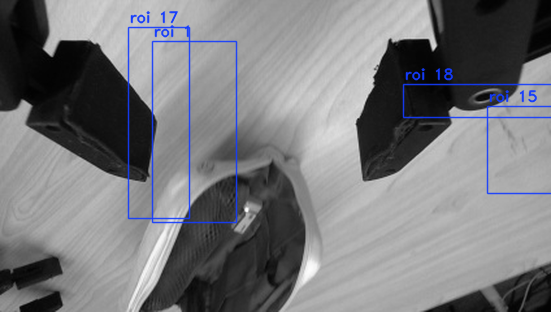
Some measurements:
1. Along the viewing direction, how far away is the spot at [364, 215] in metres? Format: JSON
{"value_m": 0.300}
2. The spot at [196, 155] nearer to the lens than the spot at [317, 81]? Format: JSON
{"value": false}
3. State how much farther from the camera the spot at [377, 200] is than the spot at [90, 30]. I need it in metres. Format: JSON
{"value_m": 0.092}
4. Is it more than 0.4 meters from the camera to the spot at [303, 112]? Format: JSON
{"value": false}
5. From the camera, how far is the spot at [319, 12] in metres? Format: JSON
{"value_m": 0.192}
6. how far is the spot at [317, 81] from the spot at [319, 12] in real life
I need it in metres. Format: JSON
{"value_m": 0.048}
